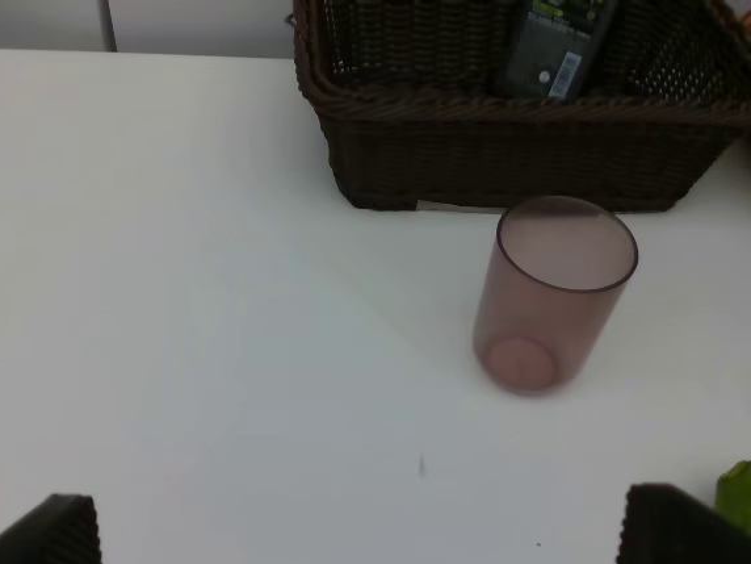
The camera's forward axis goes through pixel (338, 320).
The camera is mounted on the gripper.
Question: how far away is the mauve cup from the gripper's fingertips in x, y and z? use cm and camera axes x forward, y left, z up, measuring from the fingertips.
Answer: (30.0, -11.6, 6.0)

